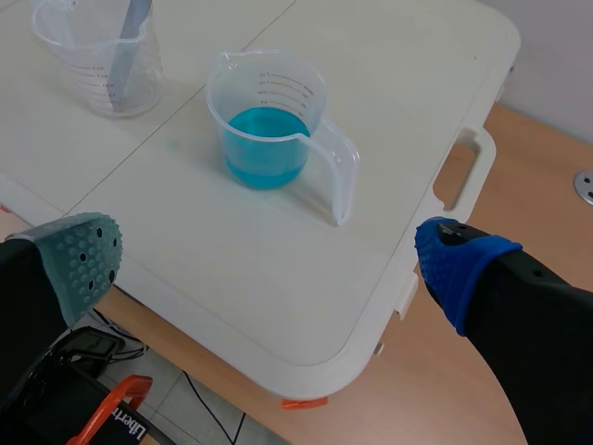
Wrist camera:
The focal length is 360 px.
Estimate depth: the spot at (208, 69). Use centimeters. 38.0 centimeters
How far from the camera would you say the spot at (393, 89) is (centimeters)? 38.9 centimeters
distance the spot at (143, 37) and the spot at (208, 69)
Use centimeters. 9.1 centimeters
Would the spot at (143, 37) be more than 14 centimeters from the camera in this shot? Yes
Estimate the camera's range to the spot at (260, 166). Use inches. 11.6 inches
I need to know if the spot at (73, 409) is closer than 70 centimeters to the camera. Yes
